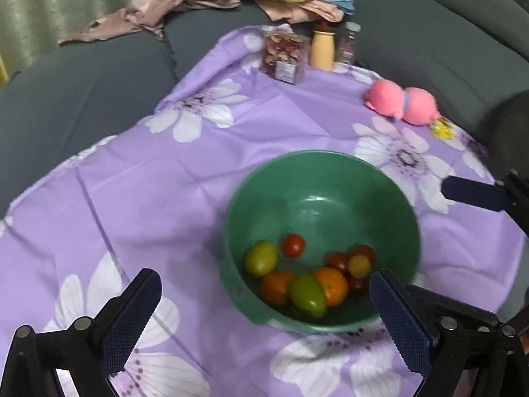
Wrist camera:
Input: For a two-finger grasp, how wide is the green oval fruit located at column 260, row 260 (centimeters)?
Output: 3.4 cm
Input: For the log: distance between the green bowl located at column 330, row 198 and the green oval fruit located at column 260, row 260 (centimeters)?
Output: 12.9 cm
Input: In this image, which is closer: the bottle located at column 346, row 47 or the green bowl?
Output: The green bowl
